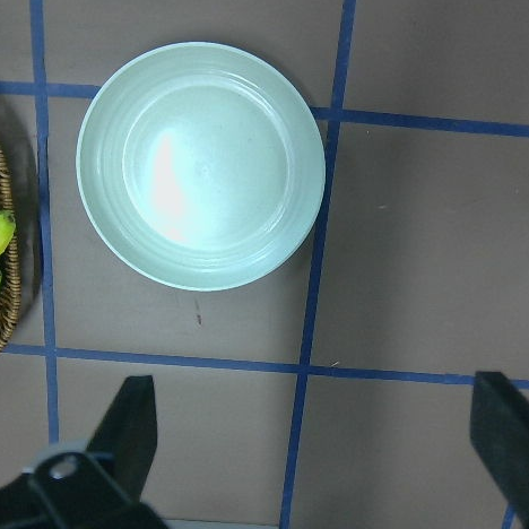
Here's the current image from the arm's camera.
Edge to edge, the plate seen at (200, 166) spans 20 cm.
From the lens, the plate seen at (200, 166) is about 44 cm away.
